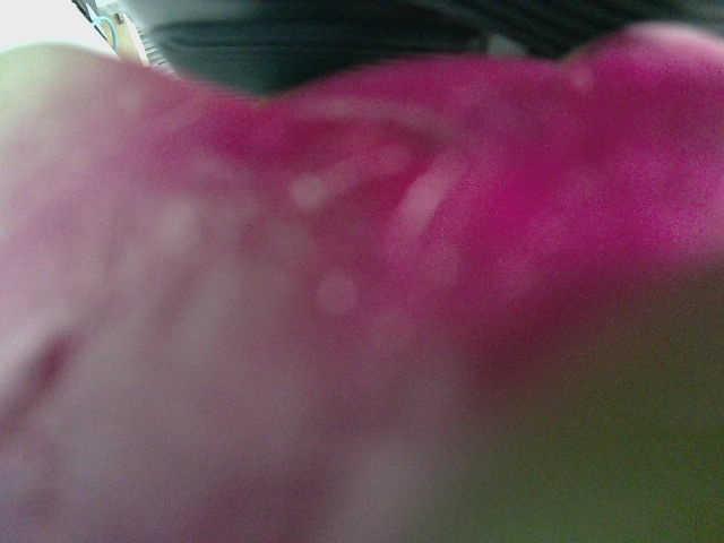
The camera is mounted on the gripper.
How far does the point at (481, 500) lie from the point of view of this shot?
A) 53 millimeters
B) 35 millimeters
C) 124 millimeters
D) 81 millimeters
D) 81 millimeters
What's the camera's distance to the point at (313, 52)?
A) 23 millimeters
B) 35 millimeters
C) 54 millimeters
D) 82 millimeters
D) 82 millimeters
Would the point at (75, 79) be farther from the viewpoint than the point at (189, 494)?
A) Yes
B) No
A) Yes
Distance between the point at (75, 79) and the point at (313, 52) please
A) 34 millimeters
B) 69 millimeters
B) 69 millimeters
Any idea how far the point at (661, 428) is from the point at (224, 230)?
A) 38 millimeters
B) 81 millimeters
B) 81 millimeters
Guess how far the point at (224, 230) is from the lens.
A) 99 millimeters
B) 49 millimeters
C) 24 millimeters
A) 99 millimeters
